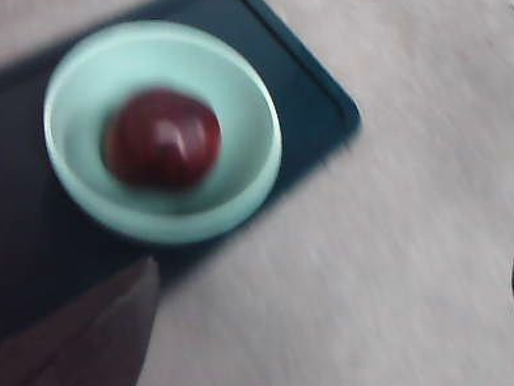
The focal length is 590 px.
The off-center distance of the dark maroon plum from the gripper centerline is 95 mm to the left.
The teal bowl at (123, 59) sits 261 mm from the gripper's fingertips.
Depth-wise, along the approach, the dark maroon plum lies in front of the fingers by 194 mm.
